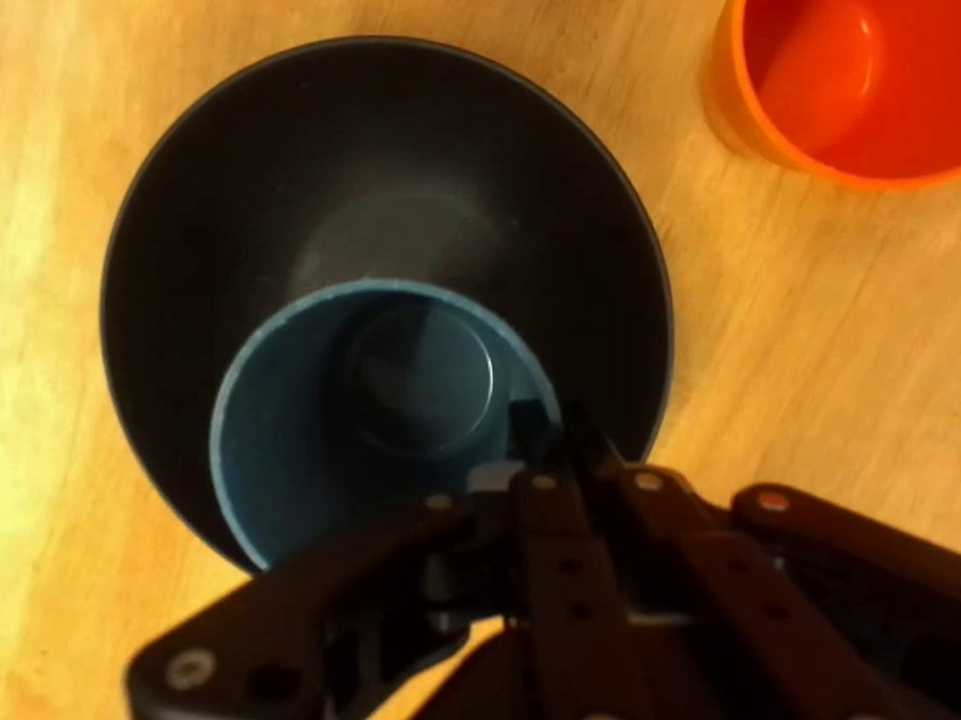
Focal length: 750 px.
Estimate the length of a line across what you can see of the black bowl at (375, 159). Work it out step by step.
Physical span ≈ 16.5 cm
Edge pixels: (105, 356), (640, 203)
Span in the image = sqrt((640 - 105)^2 + (356 - 203)^2) = 556 px
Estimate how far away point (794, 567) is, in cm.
11.2
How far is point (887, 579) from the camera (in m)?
0.103
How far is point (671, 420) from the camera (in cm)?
27.7
